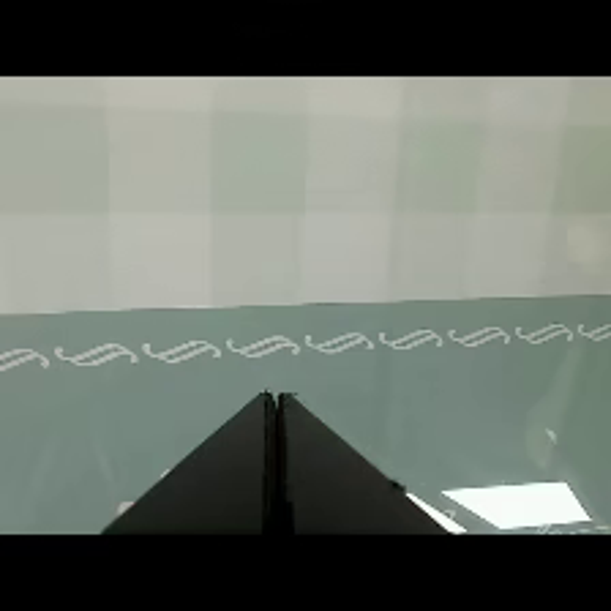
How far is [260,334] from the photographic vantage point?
285mm

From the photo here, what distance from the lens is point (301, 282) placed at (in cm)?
28.3

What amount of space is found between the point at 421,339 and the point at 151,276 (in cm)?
12.7

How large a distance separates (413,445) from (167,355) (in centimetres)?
12.8

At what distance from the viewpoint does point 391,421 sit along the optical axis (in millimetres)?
313

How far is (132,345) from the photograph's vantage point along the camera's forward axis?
27.2 centimetres

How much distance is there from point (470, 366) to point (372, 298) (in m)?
0.064

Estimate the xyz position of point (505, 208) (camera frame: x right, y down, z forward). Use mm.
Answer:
(101, -49, 298)

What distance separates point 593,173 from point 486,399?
0.386ft

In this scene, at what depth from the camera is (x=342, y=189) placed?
10.88 inches

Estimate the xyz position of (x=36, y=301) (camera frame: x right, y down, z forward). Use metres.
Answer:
(-0.098, -0.006, 0.258)

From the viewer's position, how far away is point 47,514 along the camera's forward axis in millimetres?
281

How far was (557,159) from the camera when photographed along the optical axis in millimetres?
298

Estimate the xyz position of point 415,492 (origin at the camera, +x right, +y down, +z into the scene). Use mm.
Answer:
(66, 88, 328)

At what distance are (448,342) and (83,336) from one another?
165 millimetres

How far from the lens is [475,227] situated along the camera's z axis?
0.297m

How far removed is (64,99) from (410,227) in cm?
15.0

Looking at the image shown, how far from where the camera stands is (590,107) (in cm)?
29.5
